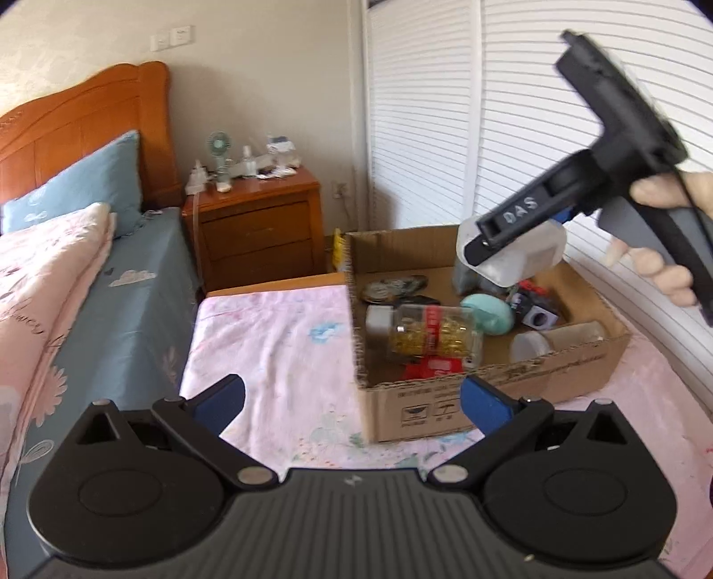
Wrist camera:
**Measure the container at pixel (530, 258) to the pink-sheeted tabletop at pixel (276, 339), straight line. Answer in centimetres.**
approx. 27.2 cm

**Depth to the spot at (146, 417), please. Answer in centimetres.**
approx. 8.4 cm

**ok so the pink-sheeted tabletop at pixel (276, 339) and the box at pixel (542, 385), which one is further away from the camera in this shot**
the pink-sheeted tabletop

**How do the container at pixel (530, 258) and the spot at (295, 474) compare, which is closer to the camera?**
the spot at (295, 474)

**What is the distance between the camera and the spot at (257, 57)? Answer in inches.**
approx. 42.0 in

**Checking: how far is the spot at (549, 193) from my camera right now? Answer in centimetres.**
approx. 15.2 cm

